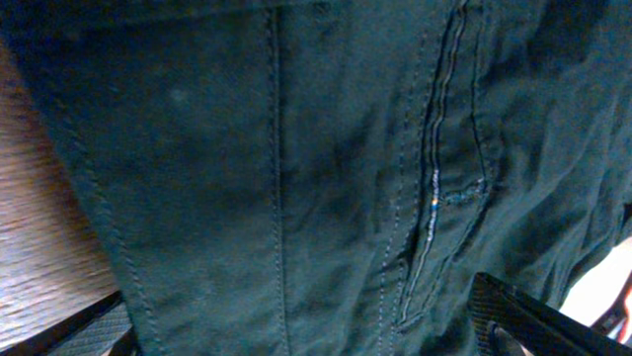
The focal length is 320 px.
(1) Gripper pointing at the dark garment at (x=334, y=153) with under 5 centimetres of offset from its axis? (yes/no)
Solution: Yes.
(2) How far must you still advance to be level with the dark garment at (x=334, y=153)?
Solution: Around 31 millimetres forward.
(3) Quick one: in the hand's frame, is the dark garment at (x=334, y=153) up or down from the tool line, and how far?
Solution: Shift 32 millimetres up.
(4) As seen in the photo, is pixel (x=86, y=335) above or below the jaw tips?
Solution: Pixel (x=86, y=335) appears below the jaw tips in the photo.
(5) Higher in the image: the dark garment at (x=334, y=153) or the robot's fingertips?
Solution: In the image, the dark garment at (x=334, y=153) appears higher than the robot's fingertips.
